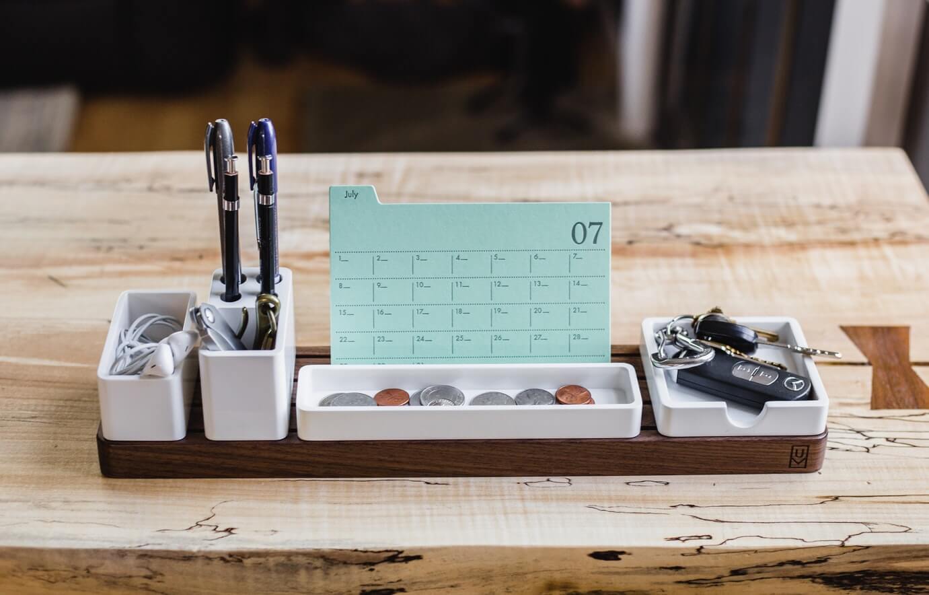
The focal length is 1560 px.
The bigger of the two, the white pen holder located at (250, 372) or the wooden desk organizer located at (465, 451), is the wooden desk organizer.
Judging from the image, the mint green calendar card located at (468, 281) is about 6.3 inches long.
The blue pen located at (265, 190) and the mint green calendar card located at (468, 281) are 5.1 inches apart.
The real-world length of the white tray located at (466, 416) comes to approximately 7.5 inches.
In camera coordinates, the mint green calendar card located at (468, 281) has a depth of 35.6 inches.
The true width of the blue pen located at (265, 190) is 0.5 inches.
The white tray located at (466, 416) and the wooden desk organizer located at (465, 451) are 0.8 inches apart.
